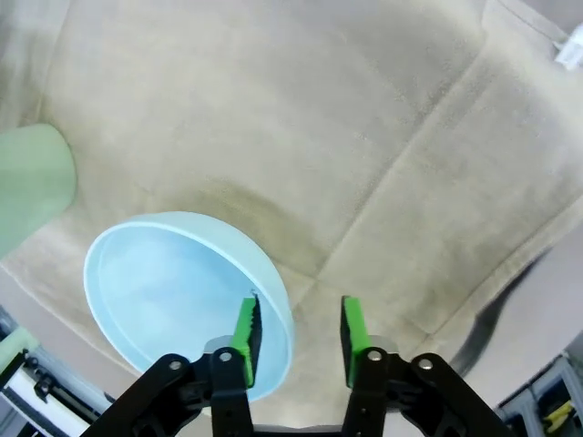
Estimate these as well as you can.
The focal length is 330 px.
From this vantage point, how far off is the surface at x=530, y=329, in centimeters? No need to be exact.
17 centimeters
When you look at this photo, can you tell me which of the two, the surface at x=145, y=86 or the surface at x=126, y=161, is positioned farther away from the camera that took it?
the surface at x=126, y=161
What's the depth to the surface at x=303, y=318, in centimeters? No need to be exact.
19 centimeters
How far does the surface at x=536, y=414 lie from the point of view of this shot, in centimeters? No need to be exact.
109 centimeters
